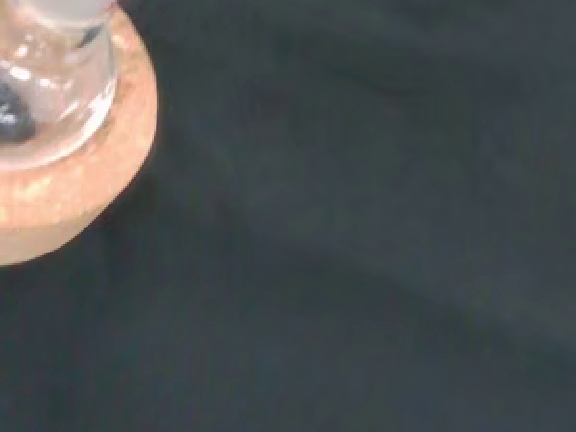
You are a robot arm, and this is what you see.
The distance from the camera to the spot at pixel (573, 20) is 44.1 cm.
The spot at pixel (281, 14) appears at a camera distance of 37.2 cm.
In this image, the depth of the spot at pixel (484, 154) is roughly 39.3 cm.
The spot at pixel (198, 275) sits 32.5 cm from the camera.
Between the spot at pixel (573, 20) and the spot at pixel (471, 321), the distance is 14.2 cm.
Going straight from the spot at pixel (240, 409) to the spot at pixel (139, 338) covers 3.3 cm.
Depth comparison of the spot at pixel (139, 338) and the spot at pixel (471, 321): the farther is the spot at pixel (471, 321).
